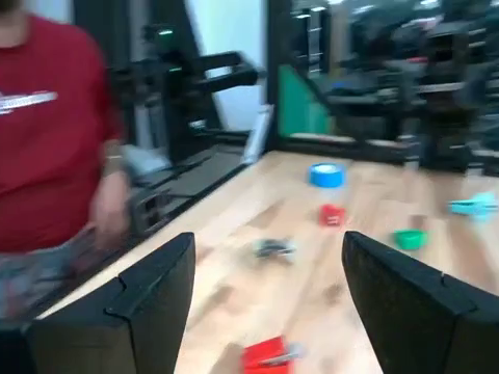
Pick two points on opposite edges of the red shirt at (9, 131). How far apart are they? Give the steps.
Actual span ≈ 29.3 cm
Opposite edges: (9, 48), (9, 251)
Span in pixels = 251 - 48 = 203 px
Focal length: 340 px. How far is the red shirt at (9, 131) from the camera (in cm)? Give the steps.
Distance = focal length × actual span / span in pixels = 340 × 29.3 / 203 = 49.1 cm
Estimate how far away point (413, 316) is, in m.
0.070
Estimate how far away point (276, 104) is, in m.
0.749
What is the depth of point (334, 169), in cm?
59.7
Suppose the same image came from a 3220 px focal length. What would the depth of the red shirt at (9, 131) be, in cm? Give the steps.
Distance = focal length × actual span / span in pixels = 3220 × 29.3 / 203 = 464.8 cm
